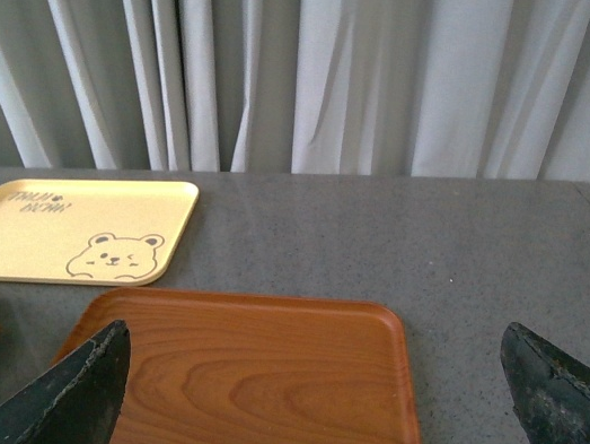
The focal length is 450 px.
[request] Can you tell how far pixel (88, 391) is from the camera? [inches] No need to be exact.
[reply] 3 in
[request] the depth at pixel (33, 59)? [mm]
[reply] 657 mm
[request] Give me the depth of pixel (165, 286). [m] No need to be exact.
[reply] 0.47 m
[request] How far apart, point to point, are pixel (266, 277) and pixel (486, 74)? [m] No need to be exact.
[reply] 0.38 m
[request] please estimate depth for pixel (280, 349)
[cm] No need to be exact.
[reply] 40 cm
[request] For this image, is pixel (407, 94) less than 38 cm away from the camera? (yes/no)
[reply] no
